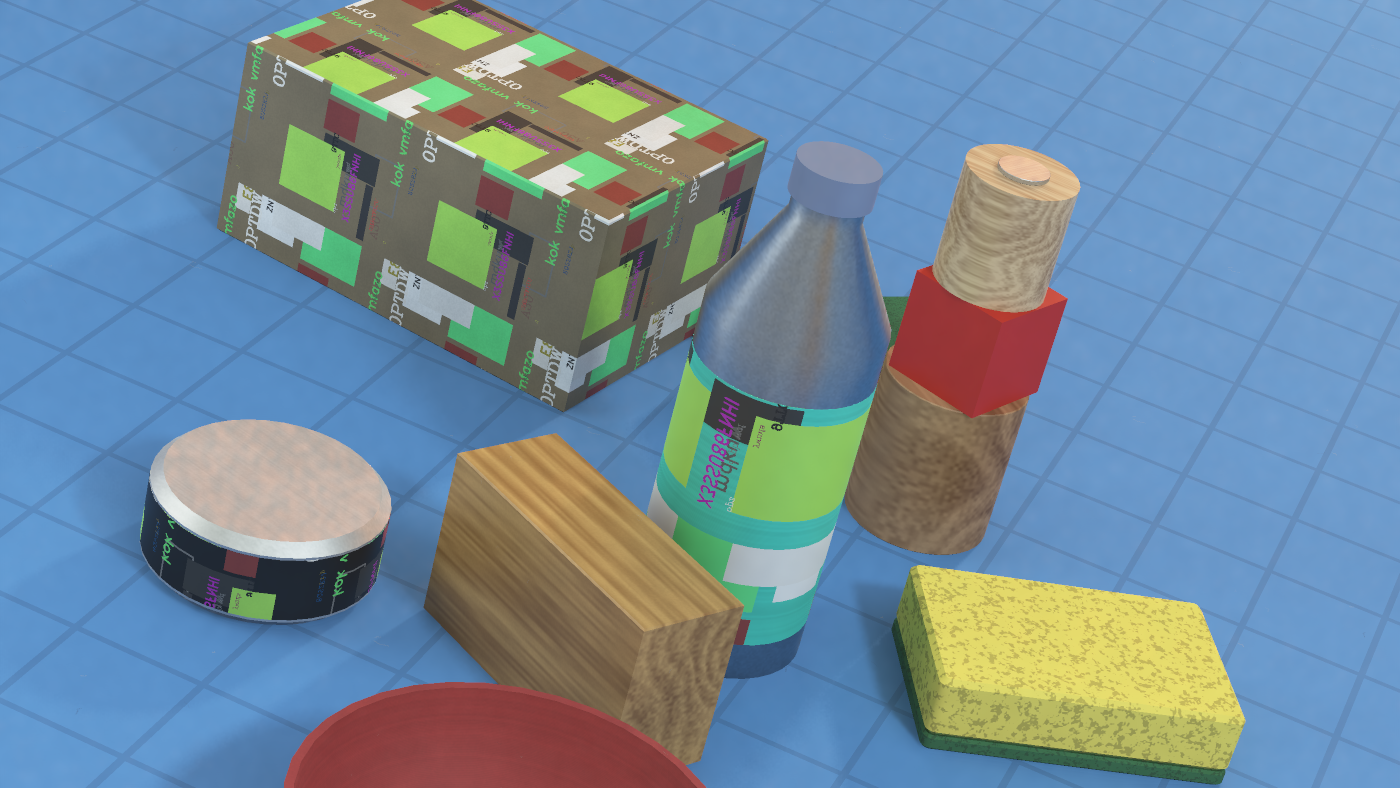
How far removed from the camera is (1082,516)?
1252mm

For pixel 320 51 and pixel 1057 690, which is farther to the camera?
pixel 320 51

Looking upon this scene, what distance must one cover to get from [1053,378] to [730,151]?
191 mm

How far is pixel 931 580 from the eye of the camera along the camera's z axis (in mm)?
1126

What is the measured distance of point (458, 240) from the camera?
1227 millimetres

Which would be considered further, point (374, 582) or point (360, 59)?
point (360, 59)

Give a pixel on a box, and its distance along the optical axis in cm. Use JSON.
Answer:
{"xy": [487, 188], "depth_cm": 121.1}

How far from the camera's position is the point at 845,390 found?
1043mm

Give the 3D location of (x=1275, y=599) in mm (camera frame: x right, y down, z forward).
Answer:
(231, 82, 1230)

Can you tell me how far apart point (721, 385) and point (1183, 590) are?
0.876ft

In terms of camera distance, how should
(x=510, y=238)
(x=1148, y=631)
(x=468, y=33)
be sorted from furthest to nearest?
(x=468, y=33) → (x=510, y=238) → (x=1148, y=631)

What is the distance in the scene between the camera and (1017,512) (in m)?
1.24

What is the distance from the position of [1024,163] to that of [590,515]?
9.04 inches

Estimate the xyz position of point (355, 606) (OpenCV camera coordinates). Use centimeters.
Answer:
(-12.1, 7.5, 108.2)

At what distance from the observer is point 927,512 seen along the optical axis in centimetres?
118.9

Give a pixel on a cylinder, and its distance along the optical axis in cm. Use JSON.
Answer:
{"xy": [1004, 231], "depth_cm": 113.5}

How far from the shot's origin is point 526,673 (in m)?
1.05

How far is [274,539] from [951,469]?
27.8cm

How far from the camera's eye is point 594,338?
1.22 m
